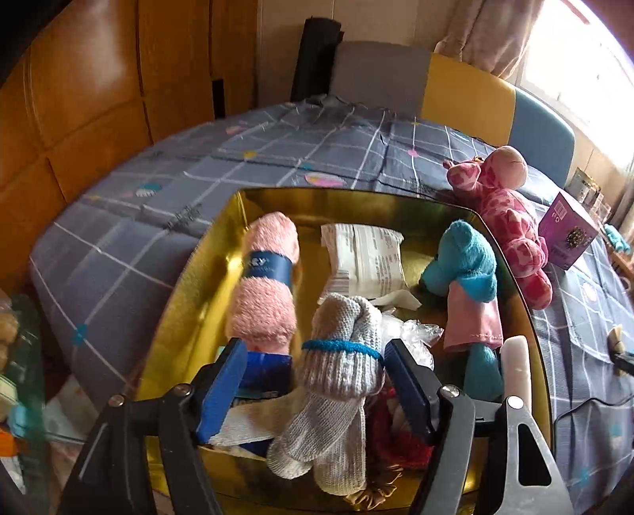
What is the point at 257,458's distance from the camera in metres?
0.110

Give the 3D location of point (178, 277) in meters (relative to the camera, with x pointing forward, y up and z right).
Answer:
(0.227, -0.001, -0.143)

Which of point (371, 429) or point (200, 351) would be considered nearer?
point (371, 429)

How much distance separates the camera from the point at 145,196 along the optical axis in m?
0.333

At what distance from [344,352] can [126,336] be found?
0.676 ft

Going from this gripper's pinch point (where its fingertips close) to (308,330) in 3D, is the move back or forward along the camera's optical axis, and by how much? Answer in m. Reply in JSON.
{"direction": "forward", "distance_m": 0.058}

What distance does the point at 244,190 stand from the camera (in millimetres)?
243

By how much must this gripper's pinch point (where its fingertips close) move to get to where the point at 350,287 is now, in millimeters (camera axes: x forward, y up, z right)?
(57, 27, 28)

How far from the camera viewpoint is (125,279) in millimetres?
219

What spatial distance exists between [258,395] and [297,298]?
95 mm

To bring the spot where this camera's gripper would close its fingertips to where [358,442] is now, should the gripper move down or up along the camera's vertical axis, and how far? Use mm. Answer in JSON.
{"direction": "down", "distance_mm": 54}

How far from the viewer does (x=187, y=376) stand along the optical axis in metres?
0.161

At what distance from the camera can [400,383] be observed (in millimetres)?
91

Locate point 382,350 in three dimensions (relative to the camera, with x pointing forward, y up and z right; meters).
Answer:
(0.115, -0.037, 0.034)

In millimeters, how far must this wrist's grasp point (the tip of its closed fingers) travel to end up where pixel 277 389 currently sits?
43

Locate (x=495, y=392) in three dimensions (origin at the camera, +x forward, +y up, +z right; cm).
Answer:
(11.9, -8.0, 12.4)

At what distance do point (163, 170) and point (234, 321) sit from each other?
0.433m

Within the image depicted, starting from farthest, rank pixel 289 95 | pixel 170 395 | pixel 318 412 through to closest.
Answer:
1. pixel 289 95
2. pixel 318 412
3. pixel 170 395

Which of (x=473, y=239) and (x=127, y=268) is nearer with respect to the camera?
(x=473, y=239)

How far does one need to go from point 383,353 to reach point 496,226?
22.7 cm

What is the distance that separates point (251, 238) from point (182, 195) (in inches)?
8.60

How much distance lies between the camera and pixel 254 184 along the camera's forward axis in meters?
0.346

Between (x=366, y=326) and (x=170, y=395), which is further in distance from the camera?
(x=366, y=326)

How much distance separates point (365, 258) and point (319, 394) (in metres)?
0.125

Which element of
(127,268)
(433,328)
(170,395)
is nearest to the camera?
(170,395)

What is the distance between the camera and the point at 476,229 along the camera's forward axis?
22.2 cm

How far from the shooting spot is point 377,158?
41.9 centimetres
